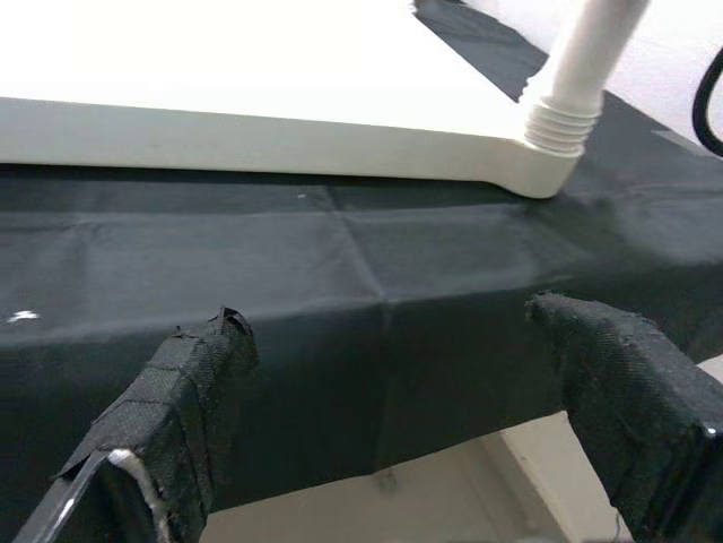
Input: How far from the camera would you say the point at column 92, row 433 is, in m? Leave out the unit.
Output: 0.063
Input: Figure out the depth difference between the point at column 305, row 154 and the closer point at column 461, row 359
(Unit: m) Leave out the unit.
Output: 0.039
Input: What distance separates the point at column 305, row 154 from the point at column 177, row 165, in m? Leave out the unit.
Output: 0.071
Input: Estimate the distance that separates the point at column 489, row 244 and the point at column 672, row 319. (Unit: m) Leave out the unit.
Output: 0.142
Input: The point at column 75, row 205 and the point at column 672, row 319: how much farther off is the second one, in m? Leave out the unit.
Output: 0.079
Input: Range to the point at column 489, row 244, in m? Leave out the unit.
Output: 0.258
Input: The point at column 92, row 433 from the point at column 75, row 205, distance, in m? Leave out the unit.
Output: 0.191
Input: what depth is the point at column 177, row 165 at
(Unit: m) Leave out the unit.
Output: 0.250
